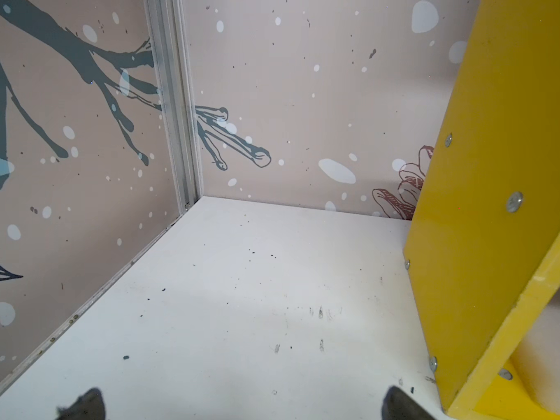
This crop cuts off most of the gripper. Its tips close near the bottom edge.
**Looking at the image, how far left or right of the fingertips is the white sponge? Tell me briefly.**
About 8.3 in to the right.

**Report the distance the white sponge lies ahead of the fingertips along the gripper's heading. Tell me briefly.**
2.7 in or so.

